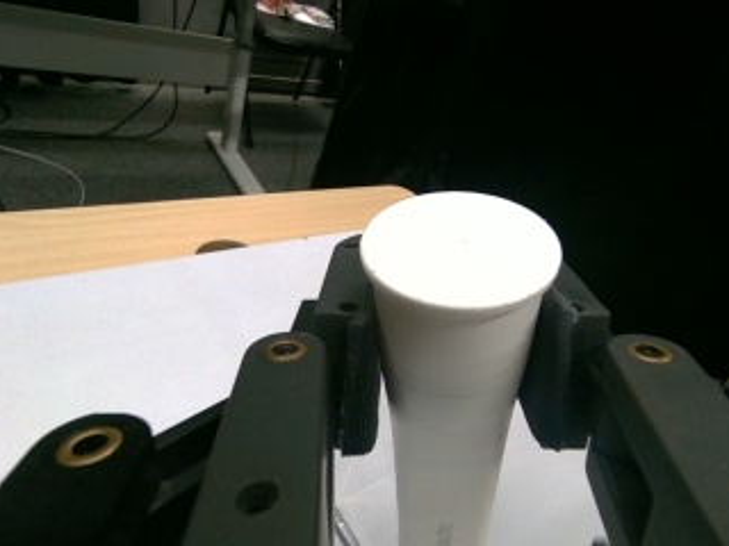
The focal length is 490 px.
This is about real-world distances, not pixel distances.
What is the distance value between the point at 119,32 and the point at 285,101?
956 mm

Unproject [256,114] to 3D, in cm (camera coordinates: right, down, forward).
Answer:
(-43.9, -65.1, 206.4)

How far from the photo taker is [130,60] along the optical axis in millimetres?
1431

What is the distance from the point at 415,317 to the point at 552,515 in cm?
24.8

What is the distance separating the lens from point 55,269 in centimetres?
33.8

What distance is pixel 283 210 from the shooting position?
467mm

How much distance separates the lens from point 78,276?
0.311 metres

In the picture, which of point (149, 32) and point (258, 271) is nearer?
point (258, 271)

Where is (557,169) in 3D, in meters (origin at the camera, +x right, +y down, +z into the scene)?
(0.375, -0.202, 0.929)

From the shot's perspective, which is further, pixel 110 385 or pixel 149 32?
pixel 149 32

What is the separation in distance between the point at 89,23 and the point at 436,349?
1.580 metres

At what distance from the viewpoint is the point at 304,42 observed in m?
1.698

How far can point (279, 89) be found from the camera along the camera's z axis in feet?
7.425

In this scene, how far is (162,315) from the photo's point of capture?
0.306m

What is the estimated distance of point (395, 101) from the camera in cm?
124.6

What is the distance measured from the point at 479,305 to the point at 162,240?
35.8 cm

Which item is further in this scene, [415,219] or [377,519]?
[377,519]

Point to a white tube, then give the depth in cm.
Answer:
[456, 340], 8.0 cm
